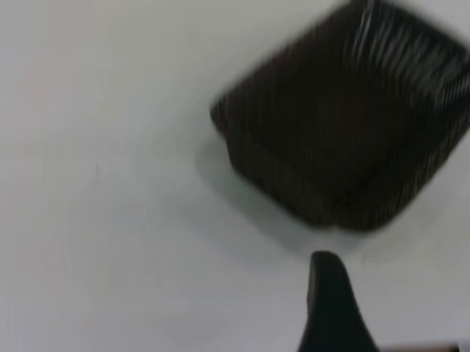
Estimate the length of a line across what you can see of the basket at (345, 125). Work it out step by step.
Physical size ≈ 26.2 cm
Opposite edges: (275, 200), (419, 18)
Size in the image = √((419 - 275)² + (200 - 18)²) = 232 px
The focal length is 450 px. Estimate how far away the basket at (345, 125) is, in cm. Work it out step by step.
Distance = focal length × physical size / size in the image = 450 × 26.2 / 232 = 50.8 cm
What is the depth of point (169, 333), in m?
0.411
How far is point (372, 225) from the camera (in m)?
0.385
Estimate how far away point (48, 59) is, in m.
0.553
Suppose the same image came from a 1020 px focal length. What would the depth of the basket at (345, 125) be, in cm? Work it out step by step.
Distance = focal length × physical size / size in the image = 1020 × 26.2 / 232 = 115.2 cm
